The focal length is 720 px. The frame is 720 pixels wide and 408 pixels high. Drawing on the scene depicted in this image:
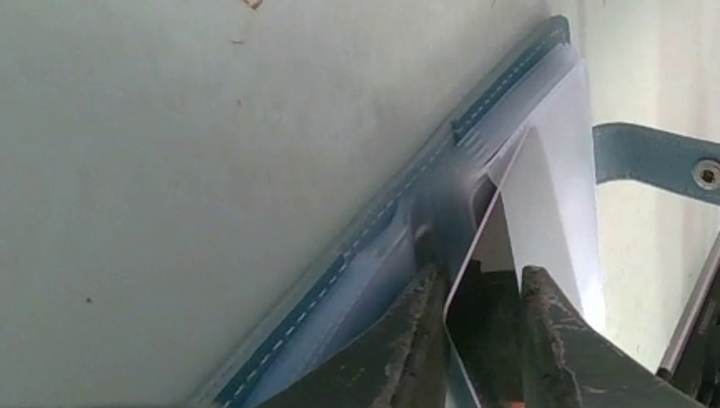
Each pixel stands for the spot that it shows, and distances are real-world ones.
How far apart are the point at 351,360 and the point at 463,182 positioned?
0.191 ft

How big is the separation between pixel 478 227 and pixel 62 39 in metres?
0.09

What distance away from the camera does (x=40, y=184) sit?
0.287ft

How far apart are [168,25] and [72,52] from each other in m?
0.01

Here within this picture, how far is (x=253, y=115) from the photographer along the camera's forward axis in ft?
0.36

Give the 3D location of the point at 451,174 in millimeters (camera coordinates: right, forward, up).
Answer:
(19, 143, 6)

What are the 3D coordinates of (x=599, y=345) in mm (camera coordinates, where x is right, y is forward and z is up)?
(33, 95, -20)

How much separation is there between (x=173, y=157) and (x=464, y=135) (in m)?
0.07

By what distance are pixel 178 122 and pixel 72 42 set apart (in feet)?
0.06

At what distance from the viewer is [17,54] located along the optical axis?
83 millimetres

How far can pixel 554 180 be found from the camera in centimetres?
17.4

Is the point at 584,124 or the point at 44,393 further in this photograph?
the point at 584,124

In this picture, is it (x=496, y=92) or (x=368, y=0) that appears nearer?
(x=368, y=0)

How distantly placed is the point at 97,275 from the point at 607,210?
0.642 ft

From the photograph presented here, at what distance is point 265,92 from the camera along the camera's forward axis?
111mm

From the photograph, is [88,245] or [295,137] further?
[295,137]

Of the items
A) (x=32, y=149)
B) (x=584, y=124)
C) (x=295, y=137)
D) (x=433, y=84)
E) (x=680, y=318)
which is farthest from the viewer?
(x=680, y=318)

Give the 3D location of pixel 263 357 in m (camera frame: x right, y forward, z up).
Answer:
(-0.014, 0.117, -0.024)

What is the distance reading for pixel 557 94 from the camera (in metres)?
0.17

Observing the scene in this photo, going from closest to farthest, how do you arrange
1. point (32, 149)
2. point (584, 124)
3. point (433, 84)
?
point (32, 149), point (433, 84), point (584, 124)

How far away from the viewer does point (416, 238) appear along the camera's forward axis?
138 millimetres

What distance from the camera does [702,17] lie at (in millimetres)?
319

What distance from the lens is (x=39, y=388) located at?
91 millimetres
